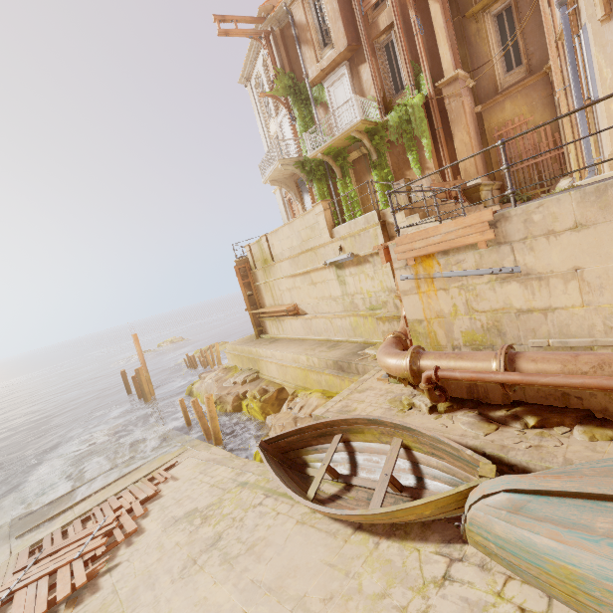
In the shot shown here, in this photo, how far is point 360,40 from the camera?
603 inches

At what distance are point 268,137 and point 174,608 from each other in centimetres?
2496

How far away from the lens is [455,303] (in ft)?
18.6

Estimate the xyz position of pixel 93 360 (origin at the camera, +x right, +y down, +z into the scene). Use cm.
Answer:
(-5320, 1353, 7879)

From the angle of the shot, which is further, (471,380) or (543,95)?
(543,95)

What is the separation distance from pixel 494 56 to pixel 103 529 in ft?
66.8

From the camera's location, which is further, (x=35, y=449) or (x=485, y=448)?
(x=35, y=449)

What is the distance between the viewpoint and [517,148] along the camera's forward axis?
43.9 ft

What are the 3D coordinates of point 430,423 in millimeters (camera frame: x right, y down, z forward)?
(2265, 2142, 5850)

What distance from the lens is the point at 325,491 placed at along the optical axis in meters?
6.40

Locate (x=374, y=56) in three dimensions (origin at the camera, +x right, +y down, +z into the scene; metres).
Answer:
(3.22, -11.83, 15.09)

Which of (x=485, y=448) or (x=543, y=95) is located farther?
(x=543, y=95)

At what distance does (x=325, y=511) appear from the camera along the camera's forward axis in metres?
5.09

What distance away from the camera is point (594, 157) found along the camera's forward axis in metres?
8.48

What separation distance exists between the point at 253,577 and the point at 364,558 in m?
1.88

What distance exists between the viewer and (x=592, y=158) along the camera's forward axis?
8.17 m

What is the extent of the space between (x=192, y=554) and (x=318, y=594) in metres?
3.29

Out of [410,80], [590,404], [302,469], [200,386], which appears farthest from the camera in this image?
[200,386]

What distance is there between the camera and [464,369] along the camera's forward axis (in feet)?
16.9

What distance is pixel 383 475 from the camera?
5.33 m

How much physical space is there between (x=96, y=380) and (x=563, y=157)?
5571cm

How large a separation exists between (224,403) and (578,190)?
16.4 metres

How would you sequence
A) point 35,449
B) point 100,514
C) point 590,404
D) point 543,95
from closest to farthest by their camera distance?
point 590,404 < point 100,514 < point 543,95 < point 35,449
